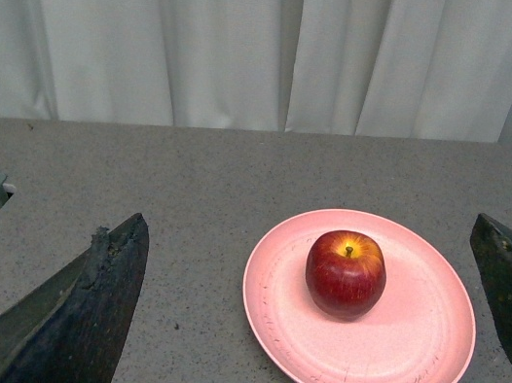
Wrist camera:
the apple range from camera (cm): 35
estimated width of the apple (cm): 7
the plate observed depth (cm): 37
